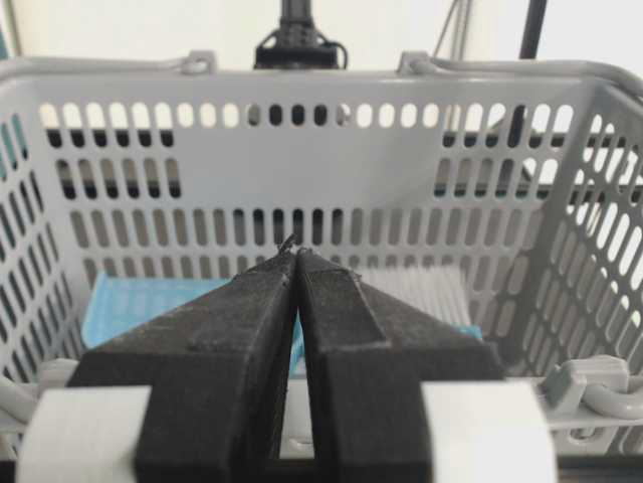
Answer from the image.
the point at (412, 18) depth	112 centimeters
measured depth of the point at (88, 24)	117 centimeters
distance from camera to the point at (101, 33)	117 centimeters
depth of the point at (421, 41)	114 centimeters
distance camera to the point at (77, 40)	118 centimeters
